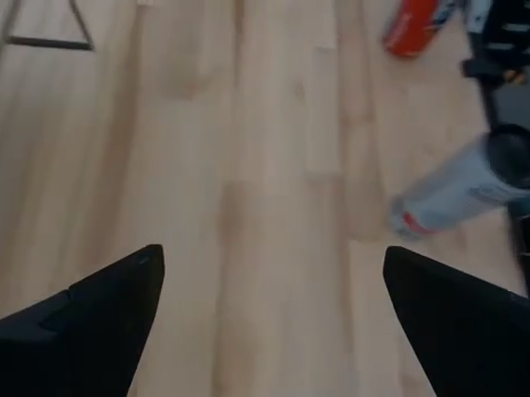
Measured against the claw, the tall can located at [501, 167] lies right.
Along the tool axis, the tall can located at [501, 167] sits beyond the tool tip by 16 cm.
